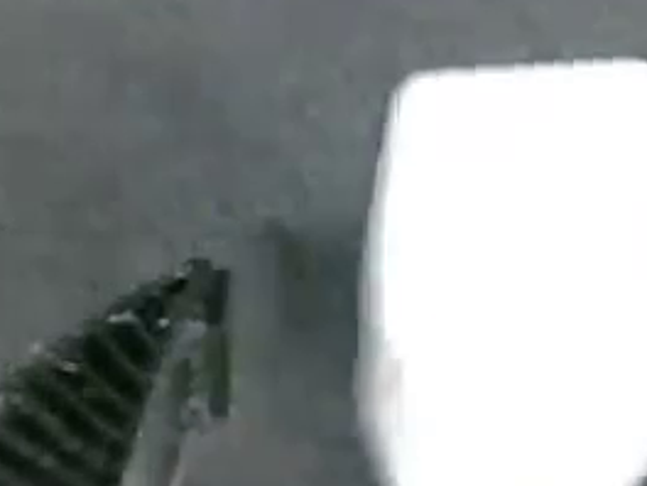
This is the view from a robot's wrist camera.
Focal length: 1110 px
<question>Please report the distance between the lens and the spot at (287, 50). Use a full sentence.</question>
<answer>The estimated depth of the spot at (287, 50) from the camera is 4.6 in.</answer>
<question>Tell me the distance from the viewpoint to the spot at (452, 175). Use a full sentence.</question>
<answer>The distance between the lens and the spot at (452, 175) is 4.6 in.</answer>
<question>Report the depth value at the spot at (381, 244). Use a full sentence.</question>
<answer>Along the camera's viewing axis, the spot at (381, 244) is 4.9 in out.</answer>
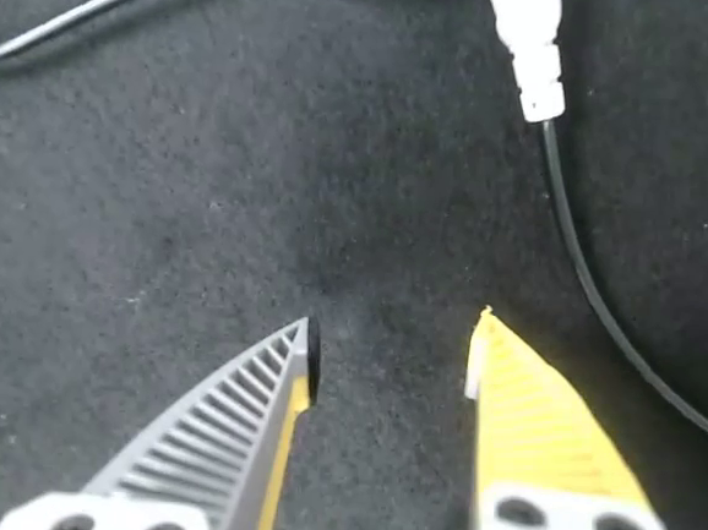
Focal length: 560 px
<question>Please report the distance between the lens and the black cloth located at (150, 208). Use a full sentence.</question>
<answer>The estimated depth of the black cloth located at (150, 208) from the camera is 5.3 in.</answer>
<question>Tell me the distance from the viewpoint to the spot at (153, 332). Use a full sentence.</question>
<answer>The distance between the lens and the spot at (153, 332) is 5.5 in.</answer>
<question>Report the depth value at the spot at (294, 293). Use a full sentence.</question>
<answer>Along the camera's viewing axis, the spot at (294, 293) is 5.4 in out.</answer>
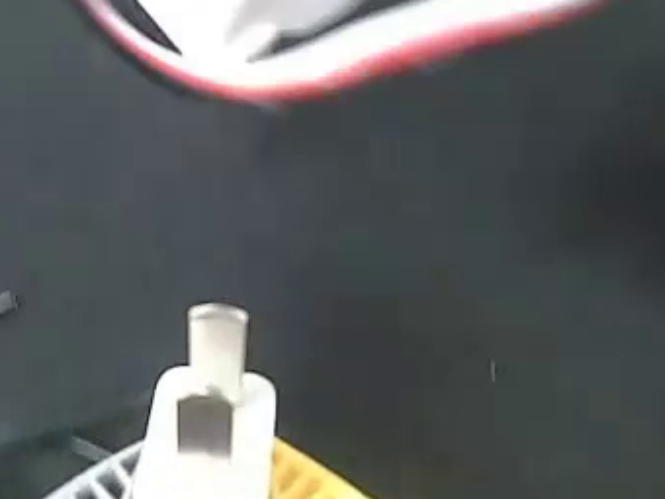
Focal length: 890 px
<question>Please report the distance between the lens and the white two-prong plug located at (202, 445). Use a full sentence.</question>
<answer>The estimated depth of the white two-prong plug located at (202, 445) from the camera is 4.5 in.</answer>
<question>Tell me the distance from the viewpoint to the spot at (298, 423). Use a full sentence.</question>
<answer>The distance between the lens and the spot at (298, 423) is 11.9 in.</answer>
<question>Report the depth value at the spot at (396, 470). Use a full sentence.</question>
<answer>Along the camera's viewing axis, the spot at (396, 470) is 11.4 in out.</answer>
